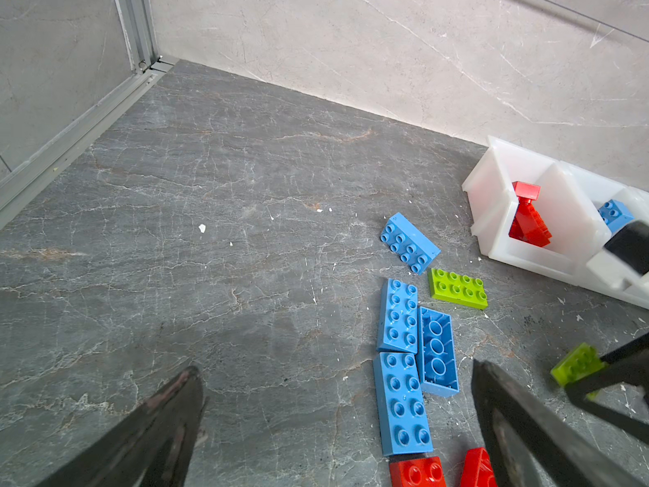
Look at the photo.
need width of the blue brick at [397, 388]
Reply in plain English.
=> A grasp on the blue brick at [397, 388] requires a jaw opening of about 3.6 cm.
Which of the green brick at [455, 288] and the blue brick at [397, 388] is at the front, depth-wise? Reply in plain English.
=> Comparing the green brick at [455, 288] with the blue brick at [397, 388], the nearer to the camera is the blue brick.
